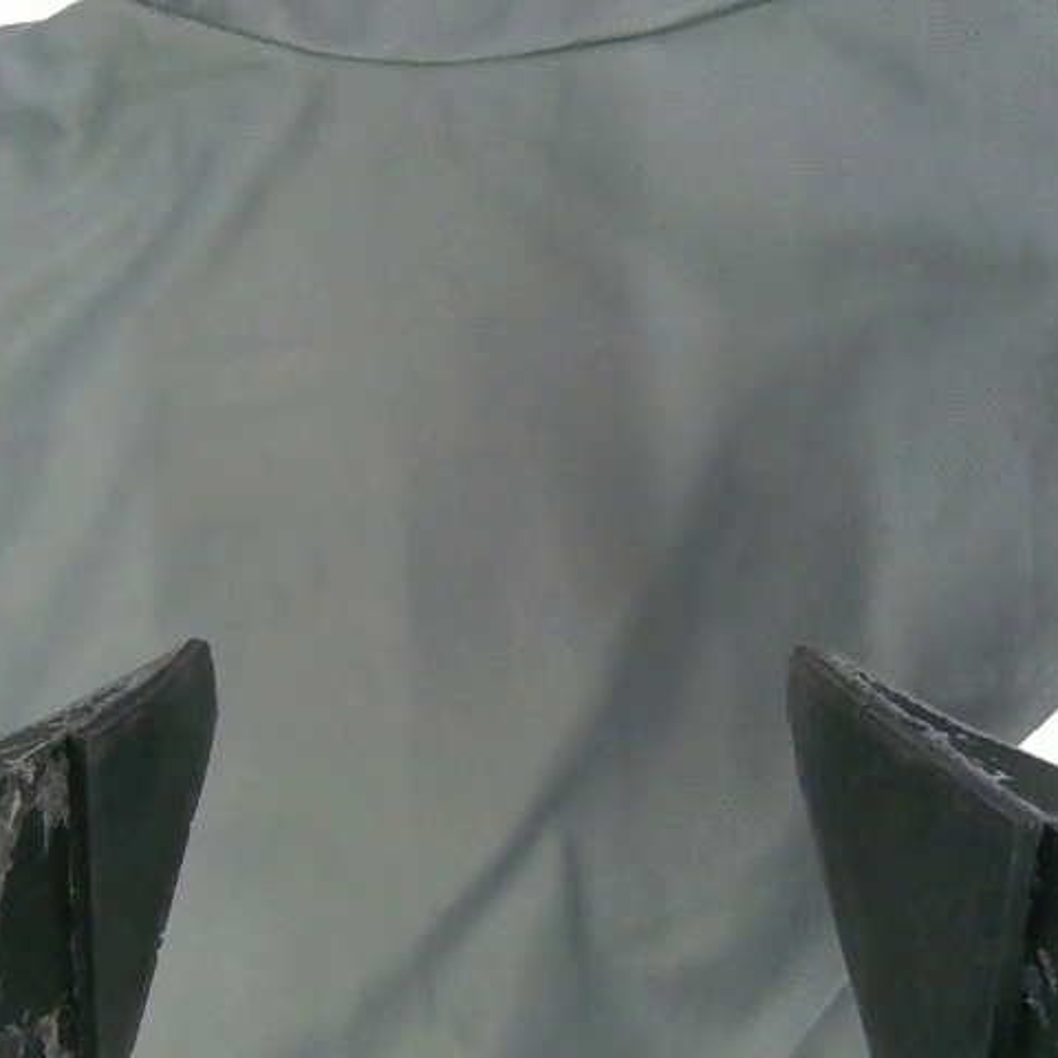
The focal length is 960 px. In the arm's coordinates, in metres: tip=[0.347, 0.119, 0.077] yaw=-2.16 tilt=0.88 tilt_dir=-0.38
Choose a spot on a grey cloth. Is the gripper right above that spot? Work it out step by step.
Grey cloth: at (508, 353)
Where the gripper would land: (573, 624)
Gap right in the image ~ -0.014 m
Gap up in the image ~ 0.059 m
Image right, in the arm's axes = (cos(yaw), sin(yaw)) = (cos(-2.16), sin(-2.16)) = (-0.556, -0.831)
Image up, in the arm's axes = (-sin(yaw), cos(yaw)) = (0.831, -0.556)
Move = gap right * image right + gap up * image up = -0.014 * (-0.556, -0.831) + 0.059 * (0.831, -0.556) = (0.057, -0.021) m
New position = tip + move = (0.347, 0.119) + (0.057, -0.021) = (0.404, 0.098) m
Distance to move = sqrt(0.057**2 + (-0.021)**2) = 0.061 m
Lined up (within 0.02 m)? 0.061 >= 0.02, so no
